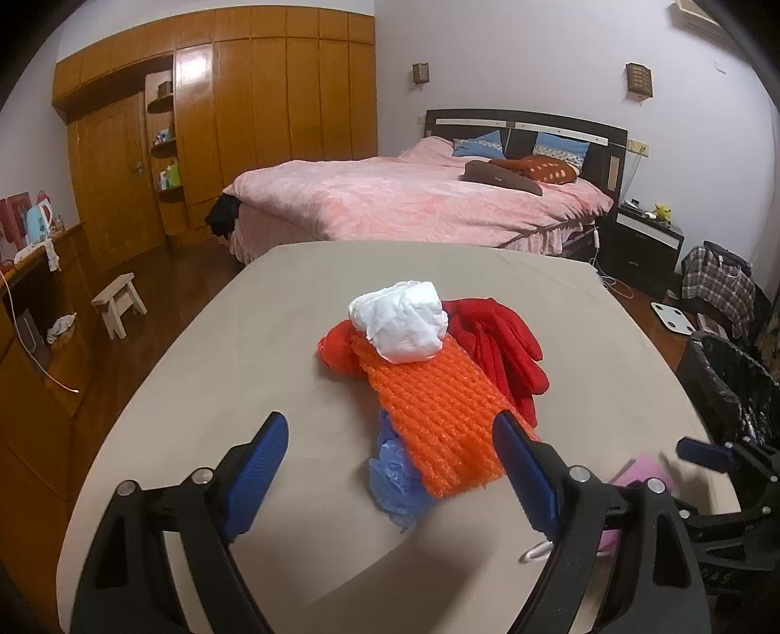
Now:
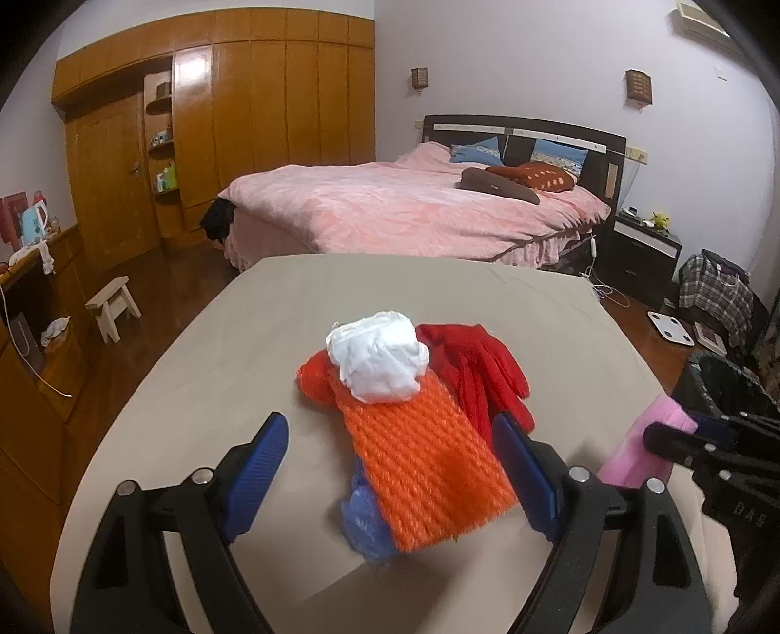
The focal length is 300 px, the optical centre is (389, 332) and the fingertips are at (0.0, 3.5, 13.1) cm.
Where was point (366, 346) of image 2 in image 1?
[393, 305]
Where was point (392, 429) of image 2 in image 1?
[417, 385]
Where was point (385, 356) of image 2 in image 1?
[411, 314]
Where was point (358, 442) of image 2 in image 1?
[385, 397]
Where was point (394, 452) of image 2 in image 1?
[421, 404]
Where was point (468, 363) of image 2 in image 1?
[483, 329]
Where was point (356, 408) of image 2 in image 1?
[381, 368]
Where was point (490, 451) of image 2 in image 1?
[510, 404]
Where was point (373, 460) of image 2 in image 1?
[400, 412]
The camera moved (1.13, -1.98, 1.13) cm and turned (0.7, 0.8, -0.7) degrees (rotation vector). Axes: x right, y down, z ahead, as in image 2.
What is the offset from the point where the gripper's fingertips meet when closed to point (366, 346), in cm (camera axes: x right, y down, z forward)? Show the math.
Match in image 1: (393, 305)
Lens distortion: small
Corrected for the turn = (393, 305) rotated by (-0.7, -0.8, 0.7) degrees = (389, 309)
Disparity in y = 309 − 346 = -37 px
Pixels from centre = 309 − 332 = -23 px
Depth = (focal length × move down − pixels from centre × move ahead) ÷ disparity = (300 × (-1.98) − (-23) × 1.13) ÷ (-37) = (-594 − (-25.99)) ÷ (-37) = -568.01 ÷ (-37) = 15.4 cm
Right of the camera = (x − centre x) × depth ÷ focal length = (366 − 389) × 15.4 ÷ 300 = -1.2 cm
Down from the camera = (y − centre y) × depth ÷ focal length = (346 − 332) × 15.4 ÷ 300 = 0.7 cm
Offset = (right, down, depth) − fingertips = (-1.2, 0.7, 15.4) − (0.0, 3.5, 13.1) = (-1.2, -2.8, 2.3) cm
Would the fingertips close on that exact spot? no
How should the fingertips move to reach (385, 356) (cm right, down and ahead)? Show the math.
Match in image 1: (411, 314)
Lens distortion: small
Corrected for the turn = (411, 314) rotated by (-0.7, -0.8, 0.7) degrees = (407, 318)
Disparity in y = 318 − 356 = -38 px
Pixels from centre = 318 − 332 = -14 px
Depth = (focal length × move down − pixels from centre × move ahead) ÷ disparity = (300 × (-1.98) − (-14) × 1.13) ÷ (-38) = (-594 − (-15.82)) ÷ (-38) = -578.18 ÷ (-38) = 15.2 cm
Right of the camera = (x − centre x) × depth ÷ focal length = (385 − 389) × 15.2 ÷ 300 = -0.2 cm
Down from the camera = (y − centre y) × depth ÷ focal length = (356 − 332) × 15.2 ÷ 300 = 1.2 cm
Offset = (right, down, depth) − fingertips = (-0.2, 1.2, 15.2) − (0.0, 3.5, 13.1) = (-0.2, -2.3, 2.1) cm
Would the fingertips close on that exact spot? no
